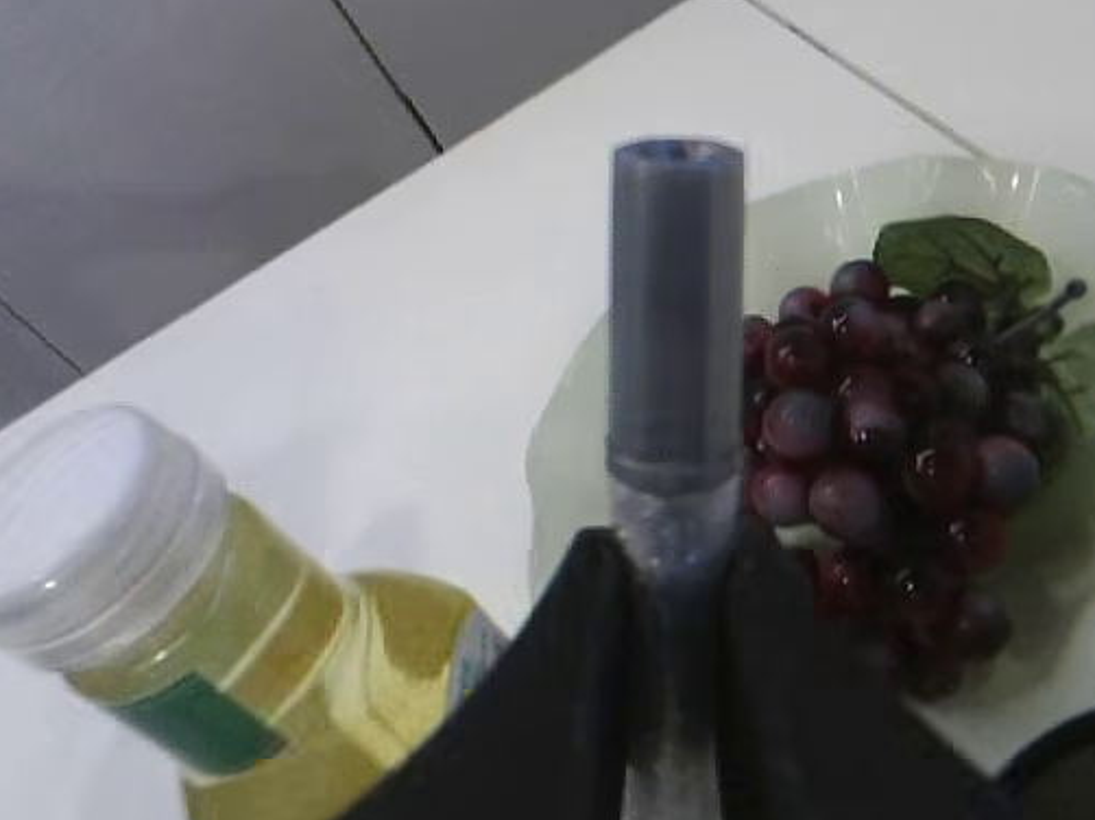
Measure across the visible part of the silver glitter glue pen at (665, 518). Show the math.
Real size ≈ 1.2 cm
Endpoints: (613, 518), (735, 519)
Apparent size = √((735 − 613)² + (519 − 518)²) = 122 px
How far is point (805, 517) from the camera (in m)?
0.277
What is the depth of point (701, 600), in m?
0.107
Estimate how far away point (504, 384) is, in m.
0.483
